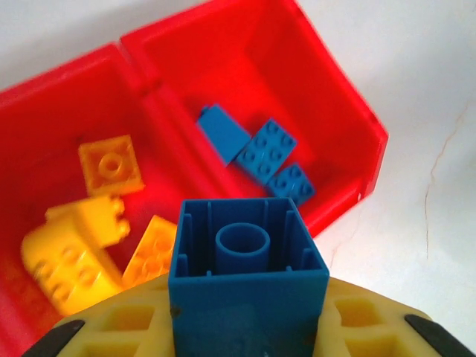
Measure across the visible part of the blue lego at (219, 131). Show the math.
True size ≈ 4.2 cm
Endpoints: (201, 113), (239, 151)
Size in the image = √((239 - 201)² + (151 - 113)²) = 54 px
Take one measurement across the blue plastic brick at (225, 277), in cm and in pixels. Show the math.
True size ≈ 3.2 cm
Endpoints: (169, 277), (328, 277)
Size in the image = 328 - 169 = 159 px
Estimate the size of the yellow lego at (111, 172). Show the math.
True size ≈ 3.6 cm
Endpoints: (104, 140), (117, 194)
Size in the image = √((117 - 104)² + (194 - 140)²) = 56 px
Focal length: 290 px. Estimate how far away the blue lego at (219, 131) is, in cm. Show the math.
Distance = focal length · true size / size in the image = 290 · 4.2 / 54 = 22.6 cm
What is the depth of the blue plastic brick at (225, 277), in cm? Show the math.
Distance = focal length · true size / size in the image = 290 · 3.2 / 159 = 5.8 cm
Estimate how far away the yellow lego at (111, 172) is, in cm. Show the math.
Distance = focal length · true size / size in the image = 290 · 3.6 / 56 = 18.6 cm
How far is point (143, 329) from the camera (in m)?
0.063
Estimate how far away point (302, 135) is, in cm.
26.8
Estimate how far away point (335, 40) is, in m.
0.303
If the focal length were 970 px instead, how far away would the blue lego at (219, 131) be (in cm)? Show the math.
Distance = focal length · true size / size in the image = 970 · 4.2 / 54 = 75.4 cm
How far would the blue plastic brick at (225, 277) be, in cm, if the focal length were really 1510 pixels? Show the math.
Distance = focal length · true size / size in the image = 1510 · 3.2 / 159 = 30.4 cm
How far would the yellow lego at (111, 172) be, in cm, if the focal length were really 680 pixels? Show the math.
Distance = focal length · true size / size in the image = 680 · 3.6 / 56 = 43.7 cm
